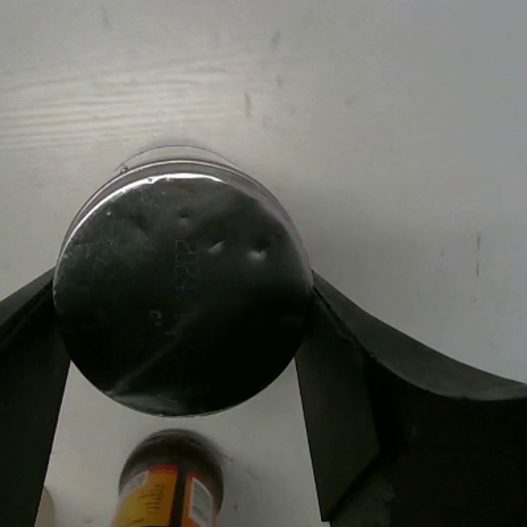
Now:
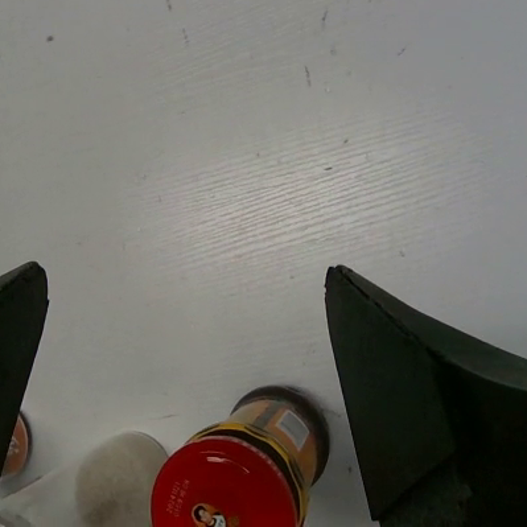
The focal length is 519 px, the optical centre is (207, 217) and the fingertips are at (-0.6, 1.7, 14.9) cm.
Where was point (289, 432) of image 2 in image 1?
[199, 516]
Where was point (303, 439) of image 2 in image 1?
[209, 514]
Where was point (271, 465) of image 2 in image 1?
out of view
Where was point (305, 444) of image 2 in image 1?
[212, 521]
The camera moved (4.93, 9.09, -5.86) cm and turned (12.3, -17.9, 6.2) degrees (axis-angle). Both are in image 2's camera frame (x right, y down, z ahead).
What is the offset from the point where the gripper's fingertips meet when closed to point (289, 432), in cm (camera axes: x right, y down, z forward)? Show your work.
In image 1: (199, 516)
Lens distortion: small
Corrected for the turn = (199, 516) rotated by (-12.3, 17.9, -6.2) degrees = (429, 704)
Parallax in y = 704 - 432 = 272 px
Pixels from centre = 704 - 217 = 487 px
Depth = (focal length × move down - pixels from centre × move ahead) / parallax = (519 × 9.09 - 487 × (-5.86)) / 272 = (4717.71 - (-2853.82)) / 272 = 7571.53 / 272 = 27.8 cm
Right of the camera = (x - centre x) × depth / focal length = (289 - 207) × 27.8 / 519 = 4.4 cm
Down from the camera = (y - centre y) × depth / focal length = (432 - 217) × 27.8 / 519 = 11.5 cm
Offset = (right, down, depth) - fingertips = (4.4, 11.5, 27.8) - (-0.6, 1.7, 14.9) = (5.0, 9.8, 12.9) cm
If I closed now, would that point be between the fingertips? no
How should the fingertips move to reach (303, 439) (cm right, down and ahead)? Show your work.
In image 1: (209, 514)
Lens distortion: small
Corrected for the turn = (209, 514) rotated by (-12.3, 17.9, -6.2) degrees = (442, 703)
Parallax in y = 703 - 439 = 264 px
Pixels from centre = 703 - 217 = 486 px
Depth = (focal length × move down - pixels from centre × move ahead) / parallax = (519 × 9.09 - 486 × (-5.86)) / 264 = (4717.71 - (-2847.96)) / 264 = 7565.67 / 264 = 28.7 cm
Right of the camera = (x - centre x) × depth / focal length = (303 - 207) × 28.7 / 519 = 5.3 cm
Down from the camera = (y - centre y) × depth / focal length = (439 - 217) × 28.7 / 519 = 12.3 cm
Offset = (right, down, depth) - fingertips = (5.3, 12.3, 28.7) - (-0.6, 1.7, 14.9) = (5.9, 10.6, 13.8) cm
If I closed now, would that point be between the fingertips? no
